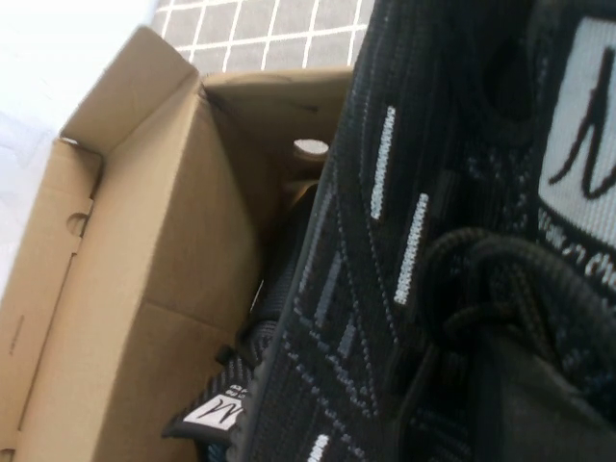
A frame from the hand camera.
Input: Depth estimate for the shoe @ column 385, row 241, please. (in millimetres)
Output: around 129 mm
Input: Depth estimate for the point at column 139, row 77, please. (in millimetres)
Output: around 359 mm
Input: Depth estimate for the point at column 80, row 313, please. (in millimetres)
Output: around 392 mm
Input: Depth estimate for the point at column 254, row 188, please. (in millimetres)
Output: around 389 mm
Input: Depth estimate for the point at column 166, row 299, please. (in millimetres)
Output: around 316 mm
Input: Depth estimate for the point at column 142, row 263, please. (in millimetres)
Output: around 314 mm
